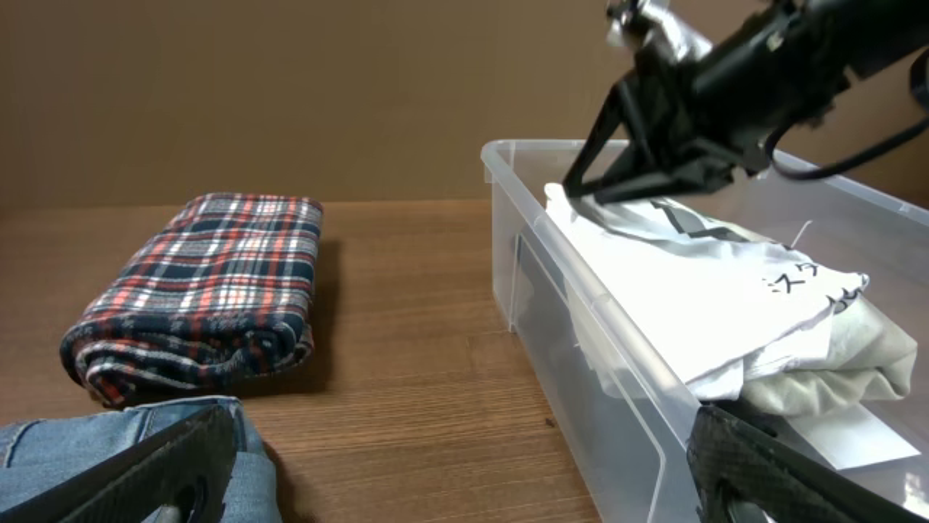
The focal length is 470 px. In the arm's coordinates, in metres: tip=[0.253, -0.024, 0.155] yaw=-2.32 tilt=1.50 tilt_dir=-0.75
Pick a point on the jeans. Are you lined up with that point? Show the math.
Jeans: at (87, 436)
Going straight down, the gripper lands: below the picture
Error right in the picture ≈ -0.164 m
Error up in the picture ≈ 0.075 m
Picture right, in the arm's axes = (cos(yaw), sin(yaw)) = (cos(-2.32), sin(-2.32)) = (-0.681, -0.732)
Picture up, in the arm's axes = (-sin(yaw), cos(yaw)) = (0.732, -0.681)
Move = error right × picture right + error up × picture up = -0.164 × (-0.681, -0.732) + 0.075 × (0.732, -0.681) = (0.167, 0.069) m
Goal = tip + move = (0.253, -0.024) + (0.167, 0.069) = (0.420, 0.045) m
Distance to move = √(0.167² + 0.069²) = 0.181 m
Lined up (within 0.02 m)? 0.181 ≥ 0.02, so no
